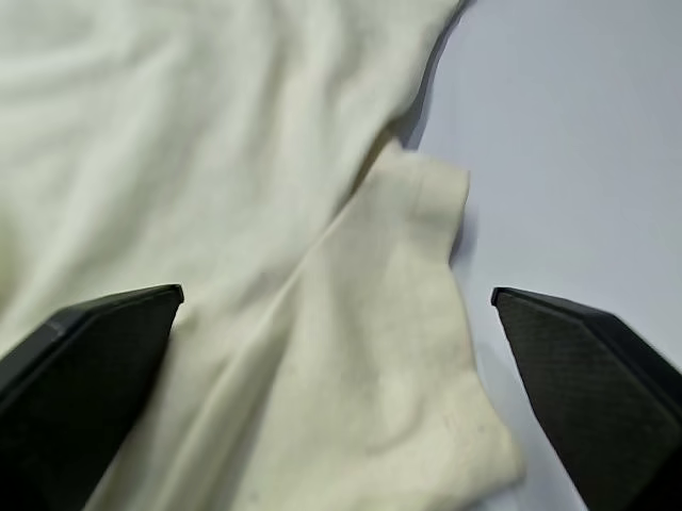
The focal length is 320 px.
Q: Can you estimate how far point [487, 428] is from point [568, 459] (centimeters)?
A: 3.3 centimeters
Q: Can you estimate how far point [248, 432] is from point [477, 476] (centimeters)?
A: 6.6 centimeters
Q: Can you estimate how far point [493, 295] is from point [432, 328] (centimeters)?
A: 2.8 centimeters
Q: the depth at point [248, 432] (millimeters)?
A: 86 millimeters
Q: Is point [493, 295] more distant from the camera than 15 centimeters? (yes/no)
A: No
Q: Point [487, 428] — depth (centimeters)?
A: 9.9 centimeters
